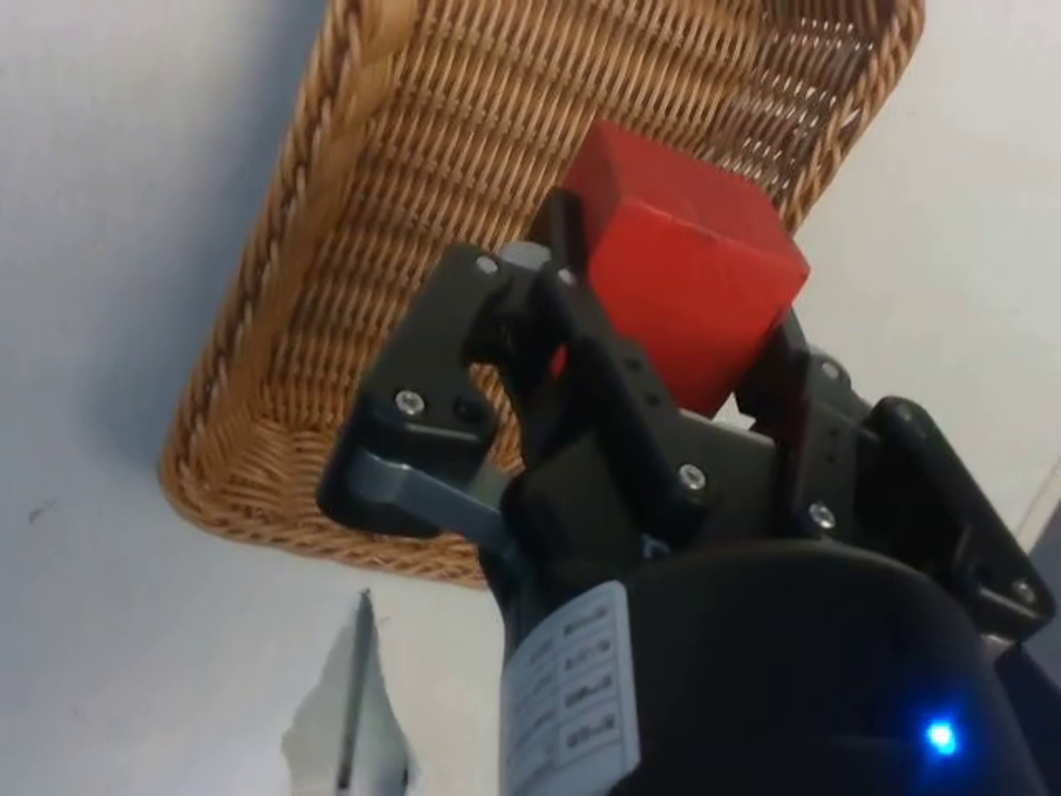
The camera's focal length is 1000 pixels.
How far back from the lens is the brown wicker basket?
379 mm
